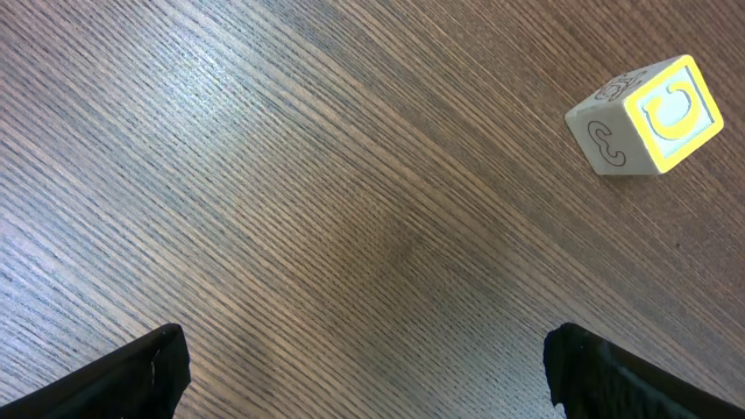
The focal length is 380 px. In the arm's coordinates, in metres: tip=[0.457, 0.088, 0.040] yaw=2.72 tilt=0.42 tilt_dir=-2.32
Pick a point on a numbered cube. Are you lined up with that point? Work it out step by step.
Numbered cube: pixel (647, 118)
Where the gripper would land: (351, 288)
Error right in the picture ≈ 0.097 m
Error up in the picture ≈ 0.064 m
Picture right, in the arm's axes = (cos(yaw), sin(yaw)) = (cos(2.72), sin(2.72)) = (-0.912, 0.409)
Picture up, in the arm's axes = (-sin(yaw), cos(yaw)) = (-0.409, -0.912)
Move = error right × picture right + error up × picture up = 0.097 × (-0.912, 0.409) + 0.064 × (-0.409, -0.912) = (-0.115, -0.019) m
Target = tip + move = (0.457, 0.088) + (-0.115, -0.019) = (0.342, 0.069) m
Length of the move = √((-0.115)² + (-0.019)²) = 0.117 m
Lined up (within 0.02 m)? 0.117 ≥ 0.02, so no
